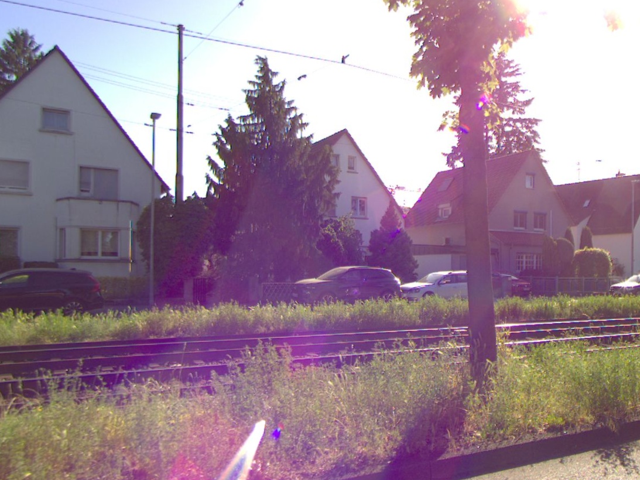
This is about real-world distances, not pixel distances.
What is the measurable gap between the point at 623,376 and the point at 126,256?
25.0m

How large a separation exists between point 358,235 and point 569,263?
1457cm

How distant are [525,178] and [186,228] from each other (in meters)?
26.7

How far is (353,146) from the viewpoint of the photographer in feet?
113

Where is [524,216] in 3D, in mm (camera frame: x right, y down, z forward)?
(14605, -1621, 40104)

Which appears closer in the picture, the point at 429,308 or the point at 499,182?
the point at 429,308

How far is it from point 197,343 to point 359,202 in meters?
26.7

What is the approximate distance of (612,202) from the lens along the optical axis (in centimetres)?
4840

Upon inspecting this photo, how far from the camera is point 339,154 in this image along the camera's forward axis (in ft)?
112

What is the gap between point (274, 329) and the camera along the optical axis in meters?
13.0

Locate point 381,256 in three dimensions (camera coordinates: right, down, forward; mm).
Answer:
(3262, 803, 29995)

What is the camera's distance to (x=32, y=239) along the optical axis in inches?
1068

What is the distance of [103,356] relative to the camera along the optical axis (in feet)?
30.9

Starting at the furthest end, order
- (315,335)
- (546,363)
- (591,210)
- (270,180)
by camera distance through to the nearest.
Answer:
(591,210), (270,180), (315,335), (546,363)

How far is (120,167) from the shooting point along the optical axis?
28837 mm

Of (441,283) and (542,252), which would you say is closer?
(441,283)

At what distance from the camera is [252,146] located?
27532 mm

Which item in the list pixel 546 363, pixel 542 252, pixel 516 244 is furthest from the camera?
pixel 516 244

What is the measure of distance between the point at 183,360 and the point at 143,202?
51.1 feet

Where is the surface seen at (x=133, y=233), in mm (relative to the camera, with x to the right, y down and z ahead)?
(-7396, -214, 23943)

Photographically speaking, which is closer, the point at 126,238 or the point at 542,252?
the point at 126,238

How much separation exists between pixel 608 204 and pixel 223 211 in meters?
36.8

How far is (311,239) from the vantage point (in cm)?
2483
